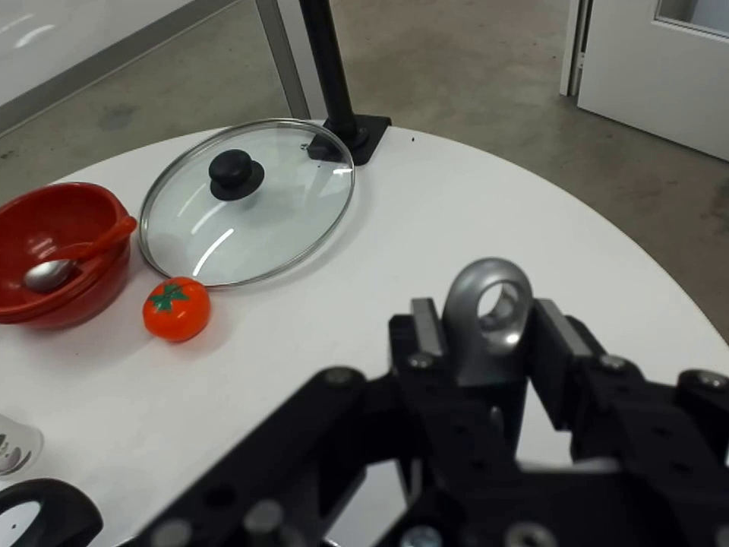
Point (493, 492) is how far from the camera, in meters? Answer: The depth is 0.082 m.
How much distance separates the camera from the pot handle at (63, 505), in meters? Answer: 0.327 m or so.
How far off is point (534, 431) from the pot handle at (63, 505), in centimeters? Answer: About 31.4 cm apart.
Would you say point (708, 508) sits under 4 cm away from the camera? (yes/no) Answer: no
